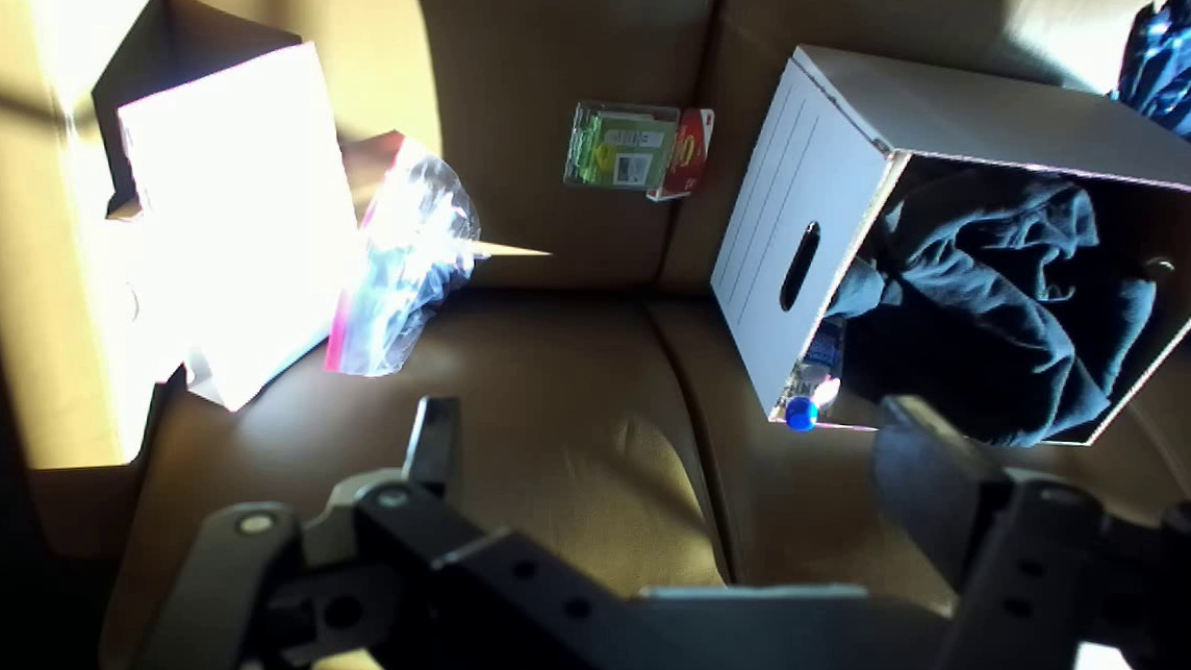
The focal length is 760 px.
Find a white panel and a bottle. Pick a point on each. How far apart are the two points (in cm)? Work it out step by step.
White panel: pixel (245, 215), depth: about 72.6 cm
Bottle: pixel (815, 373), depth: about 87.7 cm
Difference across the image: about 61.9 cm
Depth difference = 87.7 - 72.6 = 15.1 cm
Total distance = sqrt(difference across the image^2 + depth difference^2) = sqrt(61.9^2 + 15.1^2) = 63.7 cm
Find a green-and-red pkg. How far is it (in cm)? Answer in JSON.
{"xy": [624, 149], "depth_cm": 90.3}
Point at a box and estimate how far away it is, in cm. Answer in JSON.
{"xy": [812, 175], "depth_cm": 81.3}
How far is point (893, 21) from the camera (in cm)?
85.4
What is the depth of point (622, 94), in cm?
86.4
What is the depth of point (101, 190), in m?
0.625
